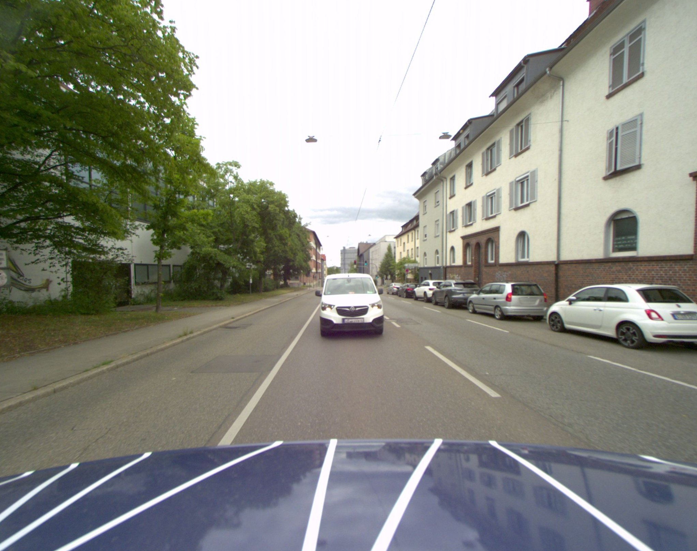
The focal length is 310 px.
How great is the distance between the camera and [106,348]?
737cm

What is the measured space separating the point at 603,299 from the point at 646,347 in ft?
6.87

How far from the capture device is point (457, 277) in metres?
27.4

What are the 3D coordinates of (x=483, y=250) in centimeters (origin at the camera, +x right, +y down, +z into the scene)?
(950, -176, 2261)

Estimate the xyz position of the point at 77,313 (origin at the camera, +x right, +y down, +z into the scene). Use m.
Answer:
(-10.33, 1.43, 11.26)

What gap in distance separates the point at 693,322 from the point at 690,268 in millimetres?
4139

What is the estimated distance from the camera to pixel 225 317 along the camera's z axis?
540 inches

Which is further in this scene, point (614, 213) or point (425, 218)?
point (425, 218)

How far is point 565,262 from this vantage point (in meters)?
14.8

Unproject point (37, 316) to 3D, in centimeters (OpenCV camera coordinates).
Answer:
(-1054, 141, 995)

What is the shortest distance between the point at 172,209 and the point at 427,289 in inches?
657

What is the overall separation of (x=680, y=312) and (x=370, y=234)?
40.8 meters

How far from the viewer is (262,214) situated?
20.0 m

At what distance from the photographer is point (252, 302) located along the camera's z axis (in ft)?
74.3

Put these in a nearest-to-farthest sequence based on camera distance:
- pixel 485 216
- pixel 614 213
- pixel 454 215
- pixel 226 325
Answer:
pixel 226 325 → pixel 614 213 → pixel 485 216 → pixel 454 215

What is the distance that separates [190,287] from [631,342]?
64.8 ft

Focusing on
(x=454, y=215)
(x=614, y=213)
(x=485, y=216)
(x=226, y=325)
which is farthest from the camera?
(x=454, y=215)

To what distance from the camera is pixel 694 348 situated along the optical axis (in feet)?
22.2

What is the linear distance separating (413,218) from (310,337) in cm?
5114

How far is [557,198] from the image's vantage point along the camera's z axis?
1530cm

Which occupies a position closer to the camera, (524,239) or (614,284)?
(614,284)

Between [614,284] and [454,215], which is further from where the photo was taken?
[454,215]

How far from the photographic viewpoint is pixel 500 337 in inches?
368
